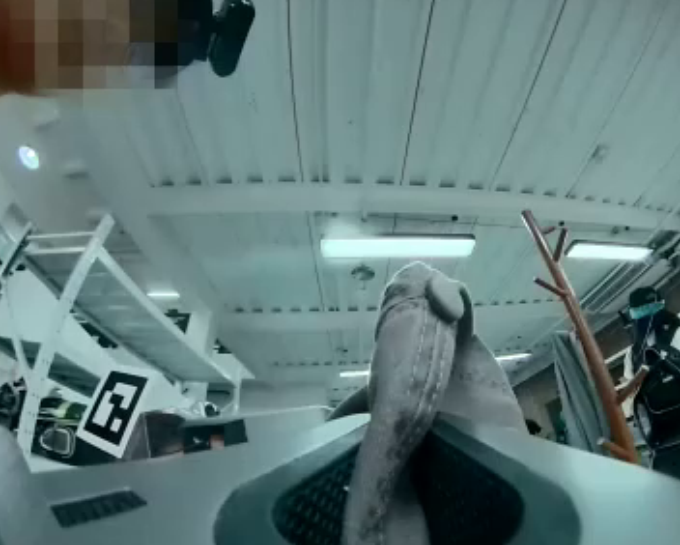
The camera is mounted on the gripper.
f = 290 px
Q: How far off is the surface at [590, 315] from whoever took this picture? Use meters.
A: I'd estimate 3.443 m.
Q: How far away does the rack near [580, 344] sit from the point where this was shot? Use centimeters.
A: The depth is 52.2 cm.
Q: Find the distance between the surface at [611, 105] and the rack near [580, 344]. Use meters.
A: I get 1.997 m.
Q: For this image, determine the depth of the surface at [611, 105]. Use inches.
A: That's 50.1 in.
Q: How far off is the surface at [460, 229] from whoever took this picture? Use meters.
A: Estimated at 2.449 m.
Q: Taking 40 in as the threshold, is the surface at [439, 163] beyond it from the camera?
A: yes
